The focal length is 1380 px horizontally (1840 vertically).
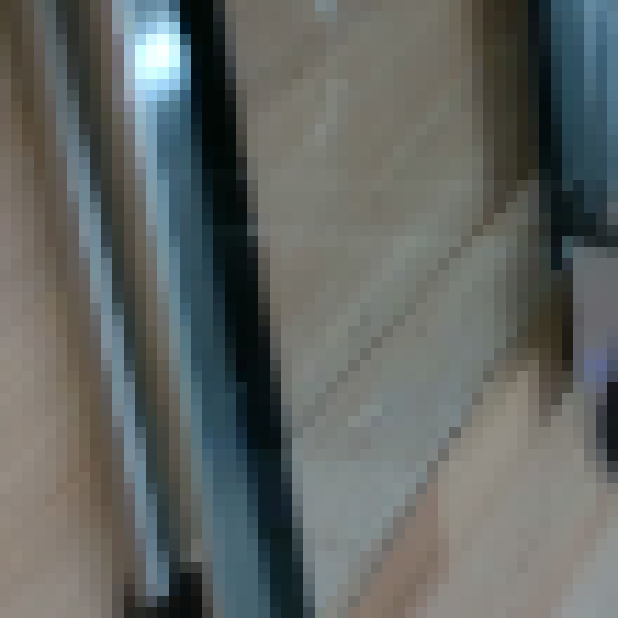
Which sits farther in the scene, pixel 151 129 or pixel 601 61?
pixel 601 61

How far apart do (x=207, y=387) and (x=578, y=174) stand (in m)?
0.19

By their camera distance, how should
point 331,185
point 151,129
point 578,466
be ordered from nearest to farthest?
point 151,129 → point 331,185 → point 578,466

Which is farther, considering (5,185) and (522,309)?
(522,309)

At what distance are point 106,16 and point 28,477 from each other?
76 mm

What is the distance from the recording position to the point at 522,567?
0.49 metres

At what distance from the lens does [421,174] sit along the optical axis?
1.321 feet

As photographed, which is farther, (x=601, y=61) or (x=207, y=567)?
(x=601, y=61)

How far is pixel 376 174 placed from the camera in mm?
385

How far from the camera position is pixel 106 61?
0.861 ft

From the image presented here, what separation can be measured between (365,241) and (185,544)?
4.48 inches

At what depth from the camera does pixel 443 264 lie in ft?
1.37

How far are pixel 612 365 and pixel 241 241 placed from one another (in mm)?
203

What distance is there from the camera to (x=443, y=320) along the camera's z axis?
0.42 metres

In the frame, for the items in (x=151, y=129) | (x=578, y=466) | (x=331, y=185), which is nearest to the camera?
(x=151, y=129)

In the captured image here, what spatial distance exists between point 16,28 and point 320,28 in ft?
0.35

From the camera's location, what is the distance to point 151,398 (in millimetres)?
285

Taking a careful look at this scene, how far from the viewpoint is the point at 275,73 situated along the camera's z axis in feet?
1.14

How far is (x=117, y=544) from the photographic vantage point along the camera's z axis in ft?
1.01

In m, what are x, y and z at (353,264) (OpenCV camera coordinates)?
(0.012, -0.009, 0.382)

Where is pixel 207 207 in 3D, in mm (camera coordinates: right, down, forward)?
(-20, -15, 275)

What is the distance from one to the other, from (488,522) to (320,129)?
0.482ft

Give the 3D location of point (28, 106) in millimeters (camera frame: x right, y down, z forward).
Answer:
(-54, -29, 275)
